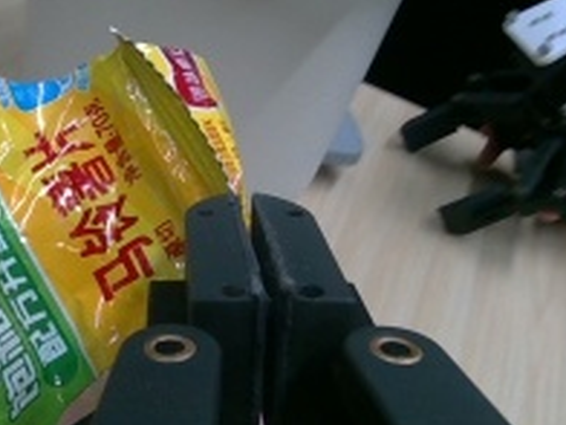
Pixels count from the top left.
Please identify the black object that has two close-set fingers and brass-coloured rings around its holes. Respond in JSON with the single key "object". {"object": "robot gripper"}
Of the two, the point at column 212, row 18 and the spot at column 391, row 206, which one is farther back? the spot at column 391, row 206
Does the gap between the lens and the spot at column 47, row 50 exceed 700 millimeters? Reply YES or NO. NO
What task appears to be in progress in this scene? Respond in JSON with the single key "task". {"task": "handling a packaged item with a gripper"}
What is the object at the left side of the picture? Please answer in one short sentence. It is a shiny, flexible food-style package with printed Chinese characters.
